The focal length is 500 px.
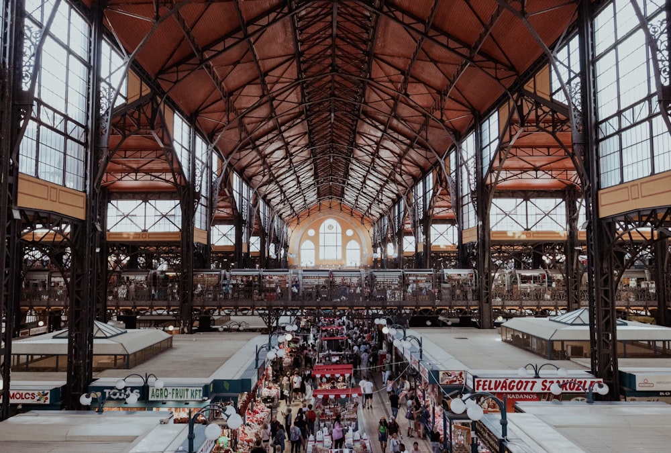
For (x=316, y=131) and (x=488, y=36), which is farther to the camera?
(x=316, y=131)

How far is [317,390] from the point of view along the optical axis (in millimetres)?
18266

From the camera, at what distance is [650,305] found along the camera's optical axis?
1278 inches

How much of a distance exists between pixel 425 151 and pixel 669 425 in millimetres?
30908

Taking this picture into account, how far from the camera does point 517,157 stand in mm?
30766

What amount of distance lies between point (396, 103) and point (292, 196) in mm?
35486

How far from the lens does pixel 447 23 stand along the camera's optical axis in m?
23.3

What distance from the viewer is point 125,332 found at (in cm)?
2022

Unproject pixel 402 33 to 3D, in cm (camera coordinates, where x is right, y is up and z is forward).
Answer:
(338, 977, 2542)

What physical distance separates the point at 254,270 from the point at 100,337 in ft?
54.4

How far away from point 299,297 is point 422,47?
1597cm

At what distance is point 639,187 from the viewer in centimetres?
1519

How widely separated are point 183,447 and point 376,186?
172ft

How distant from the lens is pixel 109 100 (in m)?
18.3

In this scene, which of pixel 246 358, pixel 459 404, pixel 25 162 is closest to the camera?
pixel 459 404

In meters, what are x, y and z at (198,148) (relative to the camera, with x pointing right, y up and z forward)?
(-8.90, 5.08, 32.78)

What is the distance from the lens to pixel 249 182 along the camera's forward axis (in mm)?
48562

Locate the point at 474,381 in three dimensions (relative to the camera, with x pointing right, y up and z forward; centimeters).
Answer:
(417, -464, 1504)

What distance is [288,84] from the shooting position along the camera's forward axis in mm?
31641

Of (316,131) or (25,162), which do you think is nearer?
(25,162)

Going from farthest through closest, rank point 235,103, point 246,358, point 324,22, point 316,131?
point 316,131 → point 235,103 → point 324,22 → point 246,358

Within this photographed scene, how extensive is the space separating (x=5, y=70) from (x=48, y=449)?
9.16 m

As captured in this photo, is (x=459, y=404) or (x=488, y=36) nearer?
(x=459, y=404)
